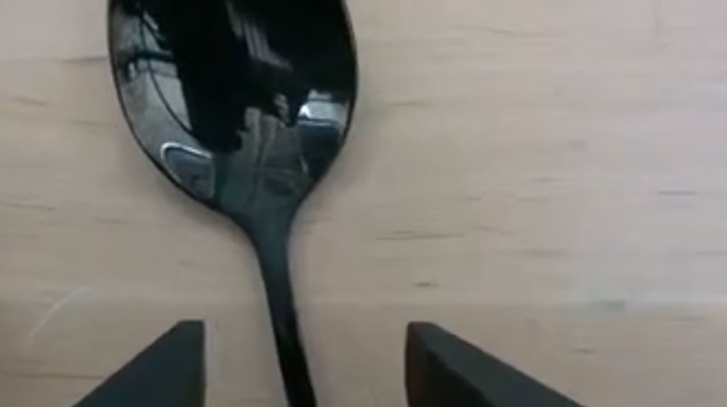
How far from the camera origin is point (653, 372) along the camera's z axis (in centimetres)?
12.3

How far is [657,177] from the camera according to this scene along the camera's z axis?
0.406 feet

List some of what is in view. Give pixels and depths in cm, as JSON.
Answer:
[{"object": "black spoon", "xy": [232, 9], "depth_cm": 10.7}]

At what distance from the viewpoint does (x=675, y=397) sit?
0.123 m

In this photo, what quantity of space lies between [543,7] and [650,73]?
2.0cm

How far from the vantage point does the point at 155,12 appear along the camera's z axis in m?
0.107

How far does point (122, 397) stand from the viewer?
2.90 inches

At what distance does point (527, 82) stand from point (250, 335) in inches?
2.45

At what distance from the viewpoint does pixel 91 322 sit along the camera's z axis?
0.391 ft

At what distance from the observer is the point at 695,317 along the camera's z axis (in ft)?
0.405

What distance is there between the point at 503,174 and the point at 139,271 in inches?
2.50

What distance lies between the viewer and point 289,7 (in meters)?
0.109

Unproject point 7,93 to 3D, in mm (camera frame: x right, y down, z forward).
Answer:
(-63, -20, 120)

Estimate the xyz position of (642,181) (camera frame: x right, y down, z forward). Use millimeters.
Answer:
(44, -3, 124)

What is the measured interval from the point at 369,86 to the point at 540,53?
28 millimetres
